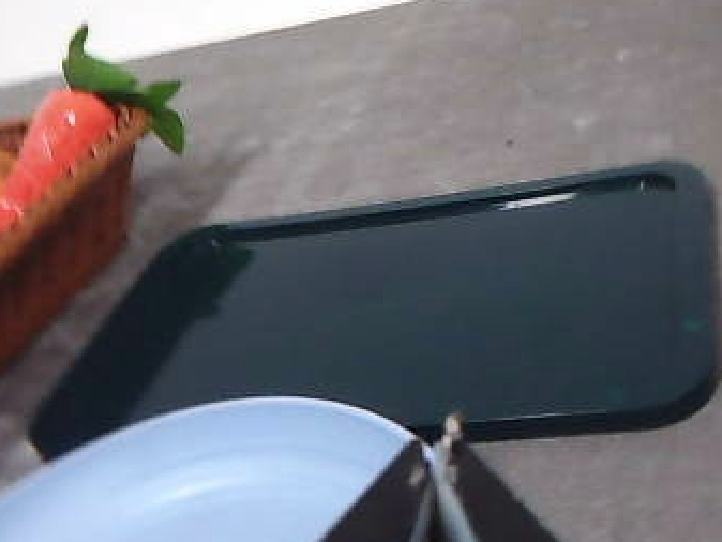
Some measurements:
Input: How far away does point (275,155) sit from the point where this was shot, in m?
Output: Somewhere near 0.574 m.
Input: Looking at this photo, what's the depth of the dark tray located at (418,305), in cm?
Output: It's roughly 38.7 cm from the lens.
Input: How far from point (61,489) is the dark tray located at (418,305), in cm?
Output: 14.7 cm
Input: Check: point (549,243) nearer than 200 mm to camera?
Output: no
